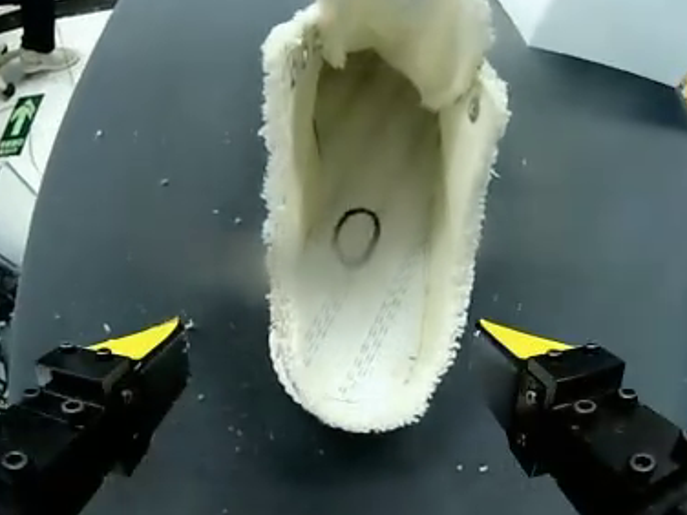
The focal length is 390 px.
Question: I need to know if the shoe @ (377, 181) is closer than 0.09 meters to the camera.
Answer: No

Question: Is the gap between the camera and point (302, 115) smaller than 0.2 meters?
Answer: Yes

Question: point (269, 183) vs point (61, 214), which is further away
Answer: Point (61, 214)

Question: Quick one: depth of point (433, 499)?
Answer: 0.161 meters

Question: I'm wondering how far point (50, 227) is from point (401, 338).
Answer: 0.200 meters

